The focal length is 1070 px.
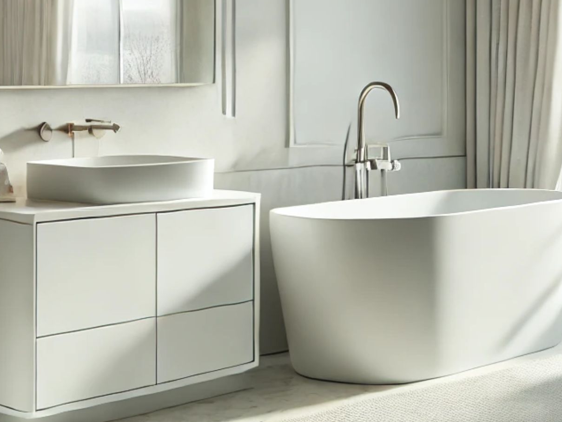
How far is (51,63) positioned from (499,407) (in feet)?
6.21

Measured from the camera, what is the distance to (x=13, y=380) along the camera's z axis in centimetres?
319

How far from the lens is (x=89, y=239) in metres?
3.26

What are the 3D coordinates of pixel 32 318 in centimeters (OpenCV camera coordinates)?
(-72, 31, 312)

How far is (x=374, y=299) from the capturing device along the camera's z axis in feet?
12.2

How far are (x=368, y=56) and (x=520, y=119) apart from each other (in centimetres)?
83

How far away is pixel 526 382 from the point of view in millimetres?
3778

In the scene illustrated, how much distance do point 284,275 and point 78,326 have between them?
2.95ft

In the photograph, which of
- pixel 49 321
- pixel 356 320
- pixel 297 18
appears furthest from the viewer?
pixel 297 18

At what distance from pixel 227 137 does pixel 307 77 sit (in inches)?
20.4

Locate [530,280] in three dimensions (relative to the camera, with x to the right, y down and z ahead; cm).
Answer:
(98, 27, 415)

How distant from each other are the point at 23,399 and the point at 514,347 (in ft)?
6.44

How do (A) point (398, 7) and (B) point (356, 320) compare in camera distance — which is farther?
(A) point (398, 7)

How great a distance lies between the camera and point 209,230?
11.8 feet

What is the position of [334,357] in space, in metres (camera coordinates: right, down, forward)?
(0.19, 0.53, 3.84)

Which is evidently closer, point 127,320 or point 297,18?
point 127,320

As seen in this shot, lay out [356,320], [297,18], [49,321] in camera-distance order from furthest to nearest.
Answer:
[297,18] → [356,320] → [49,321]

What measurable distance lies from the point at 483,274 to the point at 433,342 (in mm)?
328

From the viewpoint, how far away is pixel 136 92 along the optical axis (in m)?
3.95

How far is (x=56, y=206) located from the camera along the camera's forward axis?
3288mm

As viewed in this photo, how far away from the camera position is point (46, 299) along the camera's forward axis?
3159 mm

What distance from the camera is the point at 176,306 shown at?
353 cm
